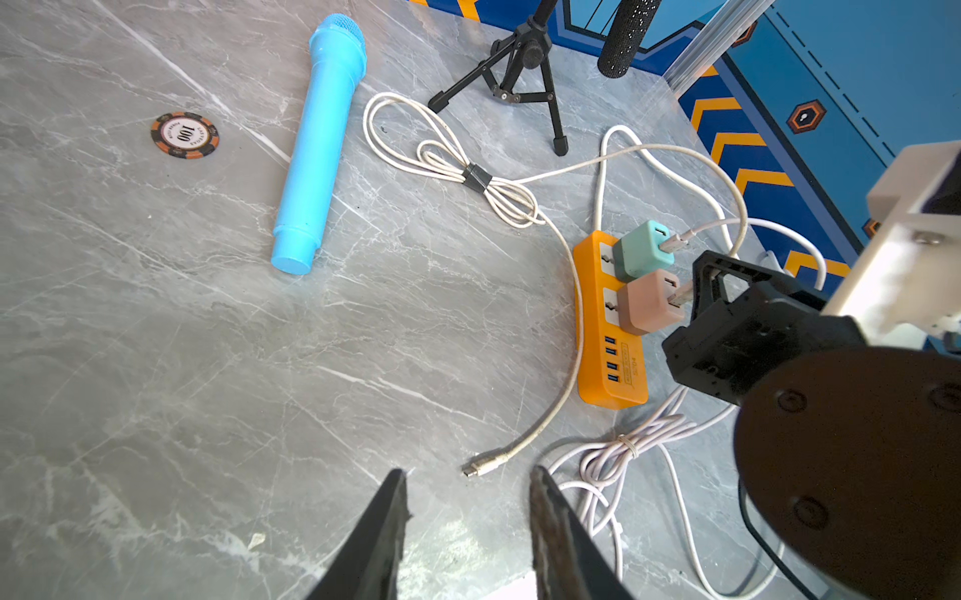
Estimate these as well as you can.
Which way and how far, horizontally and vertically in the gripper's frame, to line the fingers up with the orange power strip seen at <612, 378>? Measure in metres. 0.119 m right, 0.098 m down
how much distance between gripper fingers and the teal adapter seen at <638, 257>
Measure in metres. approx. 0.273 m
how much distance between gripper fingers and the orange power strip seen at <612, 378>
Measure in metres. approx. 0.221 m
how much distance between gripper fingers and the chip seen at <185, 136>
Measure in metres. approx. 0.305 m
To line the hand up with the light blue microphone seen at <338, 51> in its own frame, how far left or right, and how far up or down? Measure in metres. 0.112 m left, 0.131 m up
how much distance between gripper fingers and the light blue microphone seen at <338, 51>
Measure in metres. approx. 0.329 m
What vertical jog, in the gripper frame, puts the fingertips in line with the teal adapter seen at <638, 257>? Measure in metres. 0.022 m down
